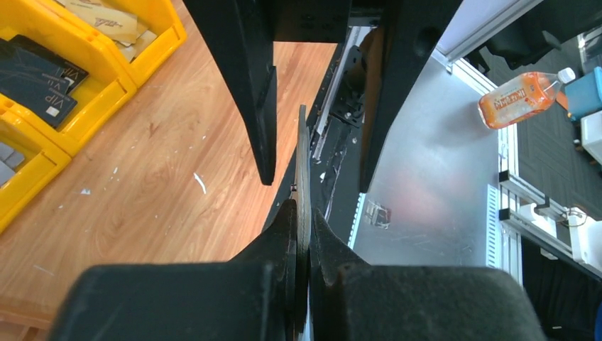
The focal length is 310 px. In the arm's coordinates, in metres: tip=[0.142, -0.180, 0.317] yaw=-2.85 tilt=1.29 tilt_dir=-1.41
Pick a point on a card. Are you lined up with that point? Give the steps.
Card: at (74, 74)
Spot straight below the gripper: (209, 265)
Gap right in the image ≈ -0.206 m
Gap up in the image ≈ 0.224 m
Image right, in the arm's axes = (cos(yaw), sin(yaw)) = (cos(-2.85), sin(-2.85)) = (-0.958, -0.287)
Image up, in the arm's axes = (-sin(yaw), cos(yaw)) = (0.287, -0.958)
Move = gap right · image right + gap up · image up = -0.206 · (-0.958, -0.287) + 0.224 · (0.287, -0.958) = (0.262, -0.155) m
Target = tip + move = (0.142, -0.180) + (0.262, -0.155) = (0.404, -0.335) m
Distance to move = √(0.262² + (-0.155)²) = 0.304 m
Lined up (within 0.02 m)? 0.304 ≥ 0.02, so no
